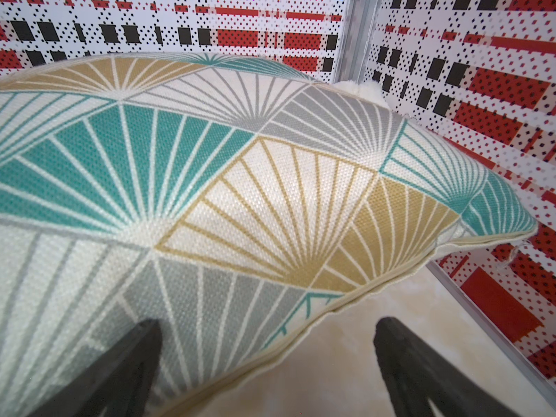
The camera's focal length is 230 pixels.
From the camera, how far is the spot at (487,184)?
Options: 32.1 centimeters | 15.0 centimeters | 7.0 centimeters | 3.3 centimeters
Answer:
15.0 centimeters
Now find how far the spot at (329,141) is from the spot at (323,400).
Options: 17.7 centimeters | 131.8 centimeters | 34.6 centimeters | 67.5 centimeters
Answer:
17.7 centimeters
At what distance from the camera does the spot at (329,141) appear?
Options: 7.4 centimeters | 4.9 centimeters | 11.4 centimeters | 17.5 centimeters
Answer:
11.4 centimeters
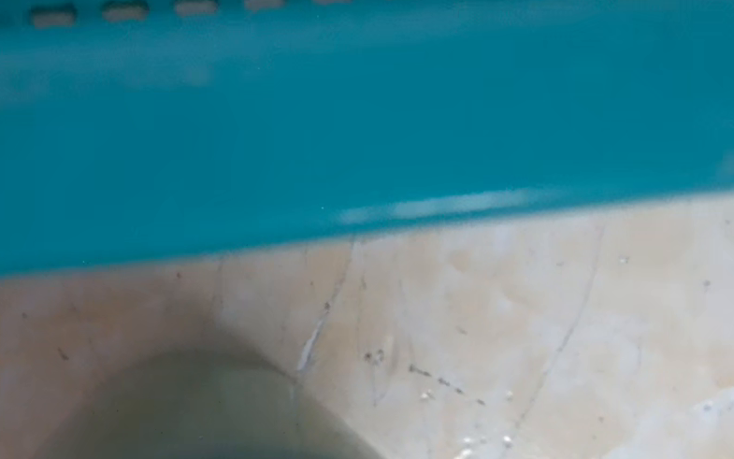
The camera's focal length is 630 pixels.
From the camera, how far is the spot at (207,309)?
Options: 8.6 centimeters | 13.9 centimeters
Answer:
13.9 centimeters
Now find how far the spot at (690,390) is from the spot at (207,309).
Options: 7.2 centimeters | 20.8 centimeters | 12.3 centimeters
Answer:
12.3 centimeters
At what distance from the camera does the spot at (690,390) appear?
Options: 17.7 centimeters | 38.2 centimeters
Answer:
17.7 centimeters
